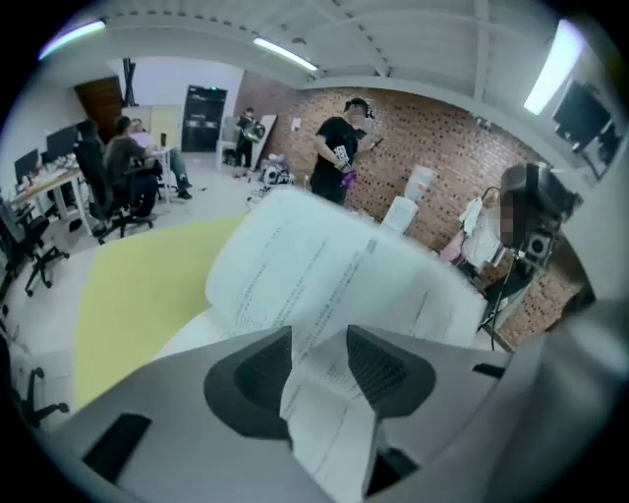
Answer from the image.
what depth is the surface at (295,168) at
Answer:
It's roughly 3259 mm from the lens.
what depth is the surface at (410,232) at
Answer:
It's roughly 2019 mm from the lens.
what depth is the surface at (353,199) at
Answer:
It's roughly 2500 mm from the lens.
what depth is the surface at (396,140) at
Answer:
It's roughly 1732 mm from the lens.
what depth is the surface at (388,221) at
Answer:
It's roughly 1901 mm from the lens.
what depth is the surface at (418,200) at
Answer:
It's roughly 1699 mm from the lens.
